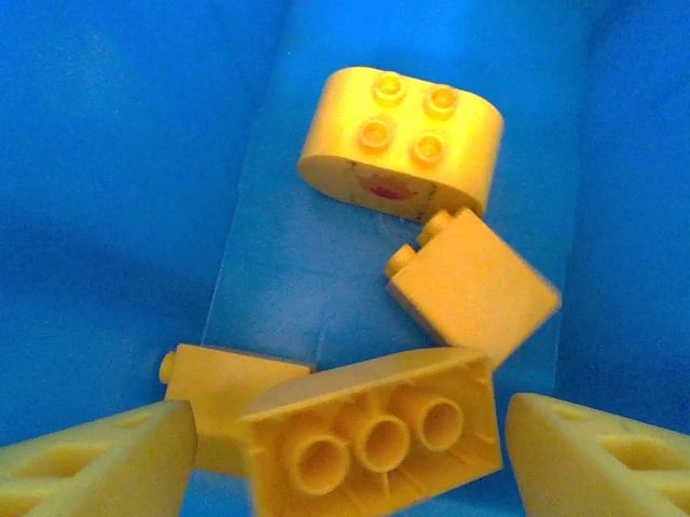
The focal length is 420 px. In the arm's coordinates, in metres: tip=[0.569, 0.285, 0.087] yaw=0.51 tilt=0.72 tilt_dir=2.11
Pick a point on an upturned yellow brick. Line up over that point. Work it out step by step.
Upturned yellow brick: at (372, 436)
Where the gripper would land: (351, 418)
Gap right in the image ≈ 0.004 m
Gap up in the image ≈ -0.002 m
Image right, in the arm's axes = (cos(yaw), sin(yaw)) = (cos(0.51), sin(0.51)) = (0.873, 0.488)
Image up, in the arm's axes = (-sin(yaw), cos(yaw)) = (-0.488, 0.873)
Move = gap right × image right + gap up × image up = 0.004 × (0.873, 0.488) + (-0.002) × (-0.488, 0.873) = (0.004, 0.000) m
New position = tip + move = (0.569, 0.285) + (0.004, 0.000) = (0.573, 0.285) m
Distance to move = √(0.004² + 0.000²) = 0.004 m
Already lined up (within 0.02 m)? 0.004 < 0.02, so yes
